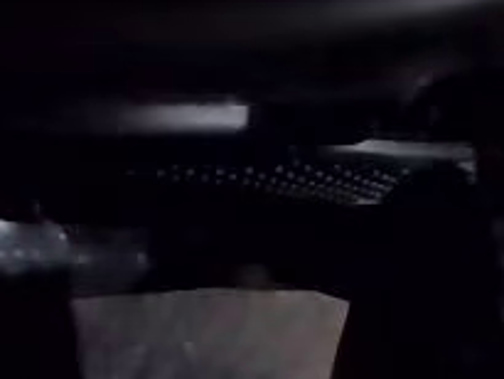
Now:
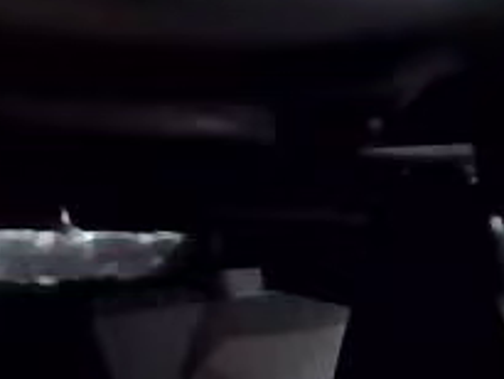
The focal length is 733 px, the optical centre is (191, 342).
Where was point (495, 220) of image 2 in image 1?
on the gripper
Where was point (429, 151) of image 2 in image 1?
on the gripper
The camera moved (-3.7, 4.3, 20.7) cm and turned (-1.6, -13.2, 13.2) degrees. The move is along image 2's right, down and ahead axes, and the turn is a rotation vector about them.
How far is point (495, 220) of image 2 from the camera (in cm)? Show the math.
In image 1: it moves with the camera, so can't triangulate
Depth by eye ≈ 5.8 cm
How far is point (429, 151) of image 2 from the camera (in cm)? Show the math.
In image 1: it moves with the camera, so can't triangulate
Depth by eye ≈ 6.3 cm
